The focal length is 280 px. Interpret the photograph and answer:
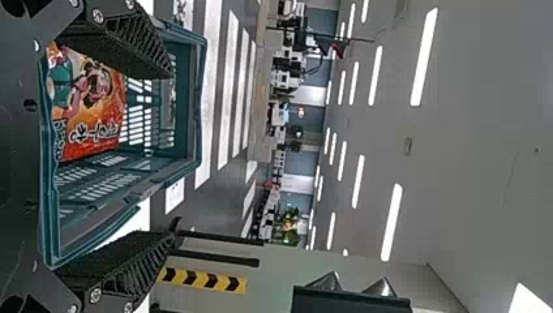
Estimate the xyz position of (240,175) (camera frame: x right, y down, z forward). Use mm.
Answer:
(-777, 437, 6120)

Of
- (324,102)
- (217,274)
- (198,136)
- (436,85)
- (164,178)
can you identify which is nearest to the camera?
(164,178)

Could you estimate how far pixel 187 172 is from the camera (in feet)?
1.393

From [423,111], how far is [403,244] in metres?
1.795

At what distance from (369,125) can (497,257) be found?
444.6cm

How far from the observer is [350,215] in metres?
6.913

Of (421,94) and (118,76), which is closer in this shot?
(118,76)

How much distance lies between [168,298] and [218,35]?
2.884 m

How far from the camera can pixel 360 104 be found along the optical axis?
7388mm

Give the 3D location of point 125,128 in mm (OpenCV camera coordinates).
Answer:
(-247, -44, 461)

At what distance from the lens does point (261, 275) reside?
260.4 centimetres

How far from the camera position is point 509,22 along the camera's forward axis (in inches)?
91.70

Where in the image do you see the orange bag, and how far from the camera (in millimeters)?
(98,118), 376 millimeters

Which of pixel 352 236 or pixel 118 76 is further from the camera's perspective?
pixel 352 236

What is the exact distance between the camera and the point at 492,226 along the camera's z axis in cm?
222.2

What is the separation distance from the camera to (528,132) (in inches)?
78.32

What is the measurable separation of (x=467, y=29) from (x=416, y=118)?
1.263 metres

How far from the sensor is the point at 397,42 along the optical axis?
5.106 metres
